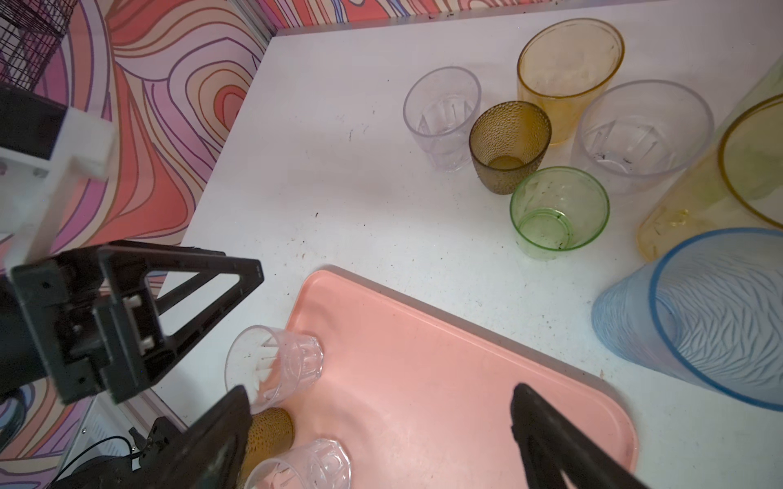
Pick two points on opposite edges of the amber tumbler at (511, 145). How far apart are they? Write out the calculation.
True size ≈ 7.9 cm
Endpoints: (482, 114), (535, 170)
Size in pixels = √((535 - 482)² + (170 - 114)²) = 77 px
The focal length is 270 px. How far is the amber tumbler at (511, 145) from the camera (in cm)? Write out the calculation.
Depth = focal length · true size / size in pixels = 270 · 7.9 / 77 = 27.7 cm
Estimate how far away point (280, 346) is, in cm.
29.5
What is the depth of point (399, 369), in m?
0.32
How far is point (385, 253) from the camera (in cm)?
37.3
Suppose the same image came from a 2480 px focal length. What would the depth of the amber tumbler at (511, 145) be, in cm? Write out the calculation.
Depth = focal length · true size / size in pixels = 2480 · 7.9 / 77 = 254.4 cm
